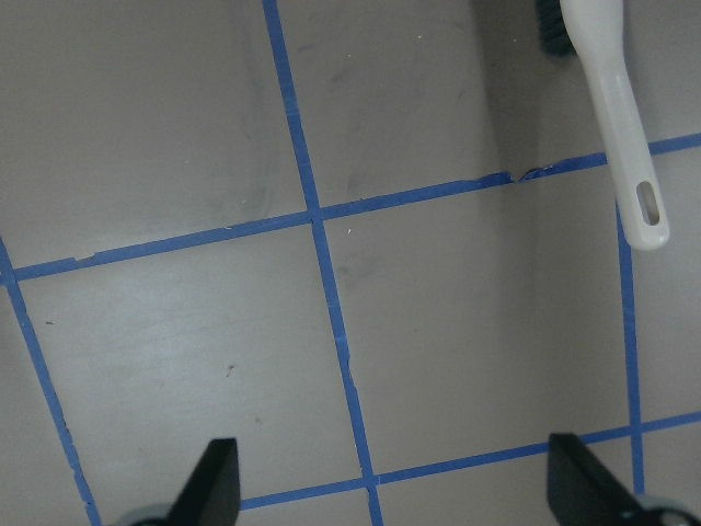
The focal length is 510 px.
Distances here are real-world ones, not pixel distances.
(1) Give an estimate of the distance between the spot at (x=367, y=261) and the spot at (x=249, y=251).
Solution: Around 93 mm.
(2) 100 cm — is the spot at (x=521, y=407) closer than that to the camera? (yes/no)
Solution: Yes.
